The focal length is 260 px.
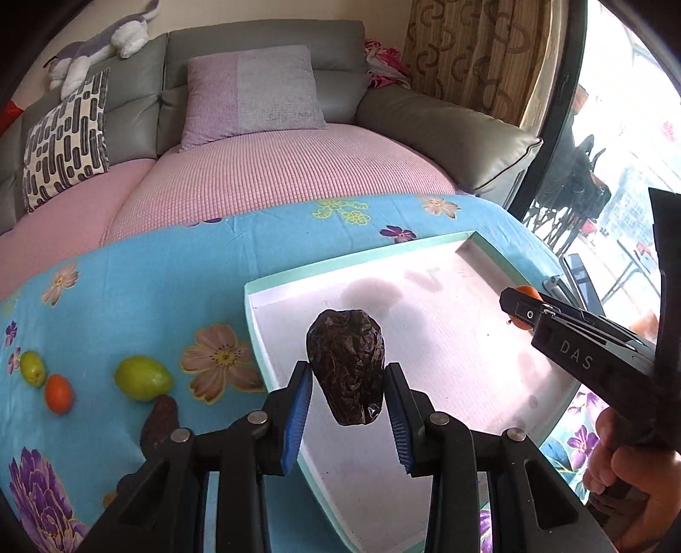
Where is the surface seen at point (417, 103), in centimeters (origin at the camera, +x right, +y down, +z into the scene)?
(22.8, -62.3, 63.0)

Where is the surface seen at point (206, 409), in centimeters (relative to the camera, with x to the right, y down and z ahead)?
(-10.6, 8.3, 16.6)

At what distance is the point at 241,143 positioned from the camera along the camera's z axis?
19.70 inches

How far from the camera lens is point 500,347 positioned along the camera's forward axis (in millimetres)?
229

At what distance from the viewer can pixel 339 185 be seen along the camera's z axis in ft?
1.395

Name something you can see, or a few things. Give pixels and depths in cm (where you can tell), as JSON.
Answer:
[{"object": "blue flowered cloth", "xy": [170, 272], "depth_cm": 24.3}, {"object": "small green fruit", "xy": [32, 368]}, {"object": "small orange fruit", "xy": [58, 394]}, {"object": "larger green fruit", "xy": [143, 377], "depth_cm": 14.6}]

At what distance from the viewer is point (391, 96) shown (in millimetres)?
700

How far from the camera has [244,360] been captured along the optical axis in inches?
7.83

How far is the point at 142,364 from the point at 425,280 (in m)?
0.281

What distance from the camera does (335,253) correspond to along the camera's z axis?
288 mm

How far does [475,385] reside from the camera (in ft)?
0.659

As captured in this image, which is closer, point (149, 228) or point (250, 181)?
point (149, 228)

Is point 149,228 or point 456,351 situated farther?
point 149,228

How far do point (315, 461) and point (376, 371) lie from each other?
0.094 metres

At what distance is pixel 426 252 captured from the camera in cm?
28.9

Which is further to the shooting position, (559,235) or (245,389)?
(559,235)

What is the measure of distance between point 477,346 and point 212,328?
249 millimetres

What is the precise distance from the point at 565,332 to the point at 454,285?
0.640 ft
